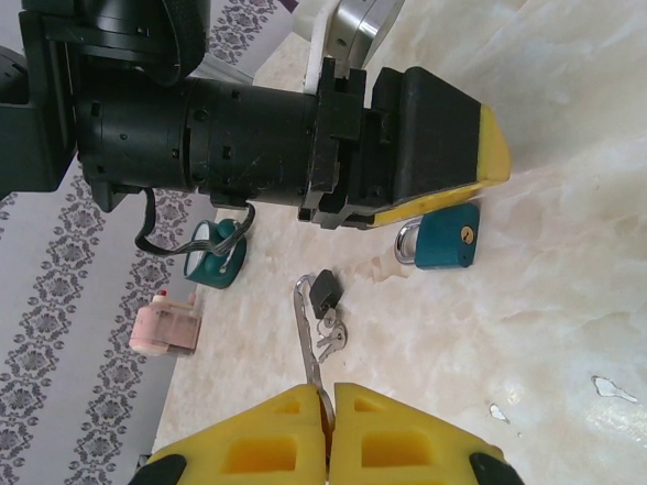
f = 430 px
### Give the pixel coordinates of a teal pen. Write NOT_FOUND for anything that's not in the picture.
NOT_FOUND

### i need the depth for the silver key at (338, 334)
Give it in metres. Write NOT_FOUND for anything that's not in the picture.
0.331 m

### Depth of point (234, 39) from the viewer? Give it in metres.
0.790 m

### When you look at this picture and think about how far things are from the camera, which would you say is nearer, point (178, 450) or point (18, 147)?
point (178, 450)

